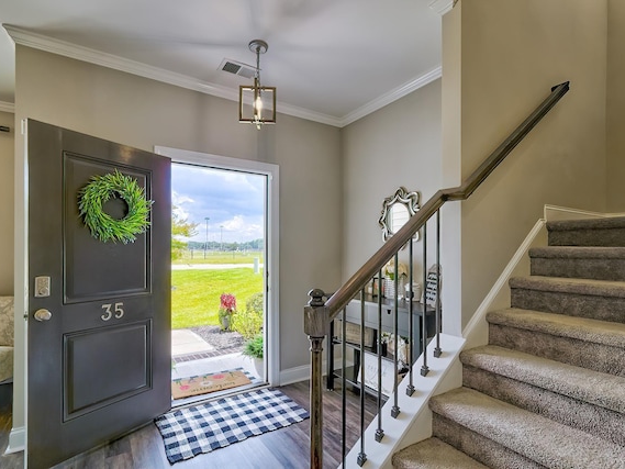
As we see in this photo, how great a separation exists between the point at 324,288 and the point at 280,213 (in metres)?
0.97

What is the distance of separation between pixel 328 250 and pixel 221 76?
6.53ft

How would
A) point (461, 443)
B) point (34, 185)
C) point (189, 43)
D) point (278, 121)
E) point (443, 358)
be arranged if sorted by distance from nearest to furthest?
point (461, 443), point (443, 358), point (34, 185), point (189, 43), point (278, 121)

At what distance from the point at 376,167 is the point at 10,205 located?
11.8ft

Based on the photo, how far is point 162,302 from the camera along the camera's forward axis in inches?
104

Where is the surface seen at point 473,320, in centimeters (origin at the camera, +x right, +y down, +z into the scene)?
(85, 45, 176)

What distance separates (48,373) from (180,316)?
2697 mm

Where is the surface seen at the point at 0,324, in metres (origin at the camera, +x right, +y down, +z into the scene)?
(-2.69, 0.78, 2.88)

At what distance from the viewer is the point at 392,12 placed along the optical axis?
2.06m

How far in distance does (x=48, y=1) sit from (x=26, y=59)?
21.7 inches

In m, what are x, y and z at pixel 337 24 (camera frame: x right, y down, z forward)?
(0.17, -1.37, 2.17)

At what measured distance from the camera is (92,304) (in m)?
2.25

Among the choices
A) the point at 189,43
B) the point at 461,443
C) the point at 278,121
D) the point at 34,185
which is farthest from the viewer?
the point at 278,121

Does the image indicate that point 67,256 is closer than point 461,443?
No

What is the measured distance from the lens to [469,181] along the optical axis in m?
1.71

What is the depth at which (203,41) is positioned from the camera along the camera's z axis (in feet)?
7.66

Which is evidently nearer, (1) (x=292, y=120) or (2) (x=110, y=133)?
(2) (x=110, y=133)

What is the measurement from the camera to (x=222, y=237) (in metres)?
4.30

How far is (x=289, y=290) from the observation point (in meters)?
3.39

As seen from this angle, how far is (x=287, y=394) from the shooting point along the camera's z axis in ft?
10.1

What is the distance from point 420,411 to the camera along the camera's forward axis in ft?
4.95

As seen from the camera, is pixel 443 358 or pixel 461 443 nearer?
pixel 461 443

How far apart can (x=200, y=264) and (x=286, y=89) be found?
8.08 ft
